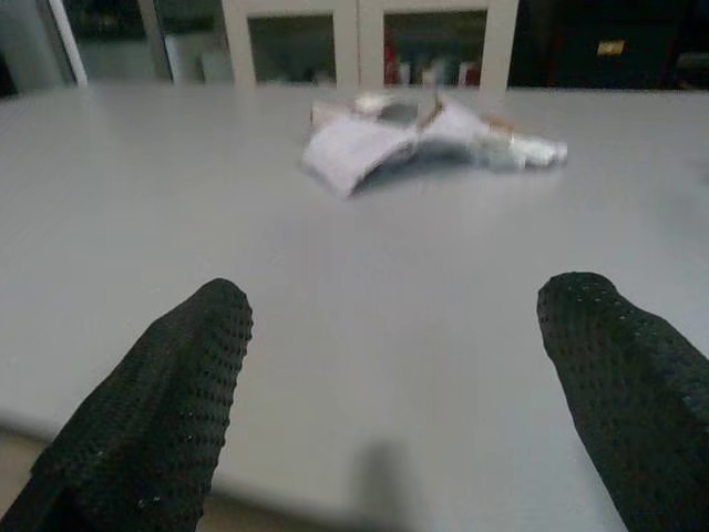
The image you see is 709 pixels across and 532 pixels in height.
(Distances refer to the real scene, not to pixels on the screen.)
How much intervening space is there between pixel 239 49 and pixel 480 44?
0.628 m

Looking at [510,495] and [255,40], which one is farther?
[255,40]

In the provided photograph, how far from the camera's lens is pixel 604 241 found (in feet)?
0.939

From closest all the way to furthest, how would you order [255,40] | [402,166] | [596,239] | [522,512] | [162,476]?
[162,476] < [522,512] < [596,239] < [402,166] < [255,40]

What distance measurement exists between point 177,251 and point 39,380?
0.113m

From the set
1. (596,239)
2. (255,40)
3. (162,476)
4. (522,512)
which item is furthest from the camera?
(255,40)

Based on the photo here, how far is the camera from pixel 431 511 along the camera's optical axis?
14.4cm

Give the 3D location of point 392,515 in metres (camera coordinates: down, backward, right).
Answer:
(0.080, -0.144, 0.011)

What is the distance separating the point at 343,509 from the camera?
0.479 feet

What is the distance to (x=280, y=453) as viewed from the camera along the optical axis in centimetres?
16.3

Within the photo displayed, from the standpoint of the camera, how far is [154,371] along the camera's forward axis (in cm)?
6.5

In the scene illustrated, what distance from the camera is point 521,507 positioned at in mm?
143

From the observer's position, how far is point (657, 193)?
0.348 m

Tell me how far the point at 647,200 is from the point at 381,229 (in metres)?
0.204

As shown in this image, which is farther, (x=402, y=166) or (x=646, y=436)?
(x=402, y=166)

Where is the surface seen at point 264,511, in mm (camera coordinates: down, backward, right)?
(82, -150, -31)

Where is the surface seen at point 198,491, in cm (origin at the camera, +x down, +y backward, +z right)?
(3.6, -7.1, -2.5)

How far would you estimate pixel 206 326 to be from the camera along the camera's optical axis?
0.077m

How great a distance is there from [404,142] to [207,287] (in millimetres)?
302

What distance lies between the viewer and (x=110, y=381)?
6.5cm

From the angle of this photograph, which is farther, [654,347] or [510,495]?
[510,495]

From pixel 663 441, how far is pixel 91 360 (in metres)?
0.221

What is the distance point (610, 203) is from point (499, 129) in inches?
6.68
